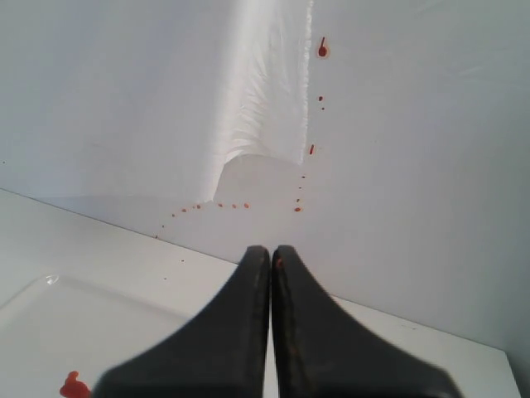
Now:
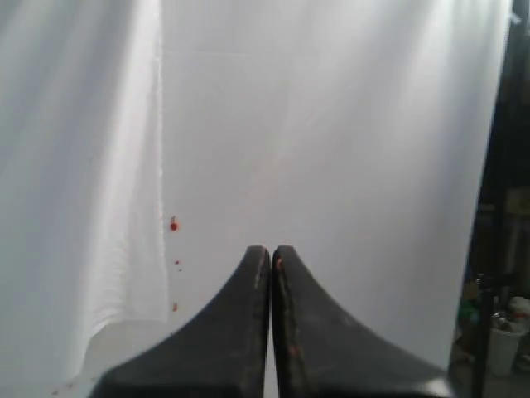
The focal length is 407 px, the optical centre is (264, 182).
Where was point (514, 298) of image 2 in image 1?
out of view
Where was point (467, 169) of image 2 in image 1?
out of view
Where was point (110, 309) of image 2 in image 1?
[242, 142]
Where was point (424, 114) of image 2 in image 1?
out of view
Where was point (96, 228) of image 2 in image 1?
[234, 42]
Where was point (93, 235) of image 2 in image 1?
[230, 52]
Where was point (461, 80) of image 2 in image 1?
out of view
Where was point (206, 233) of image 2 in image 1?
[363, 64]
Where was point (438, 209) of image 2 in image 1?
out of view
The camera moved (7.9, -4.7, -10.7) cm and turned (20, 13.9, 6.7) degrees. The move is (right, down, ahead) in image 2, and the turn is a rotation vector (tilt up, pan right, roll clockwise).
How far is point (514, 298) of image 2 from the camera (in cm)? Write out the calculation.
In image 1: out of view, so can't triangulate
Depth ≈ 277.5 cm
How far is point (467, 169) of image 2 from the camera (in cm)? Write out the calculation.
In image 1: out of view, so can't triangulate
Depth ≈ 67.1 cm
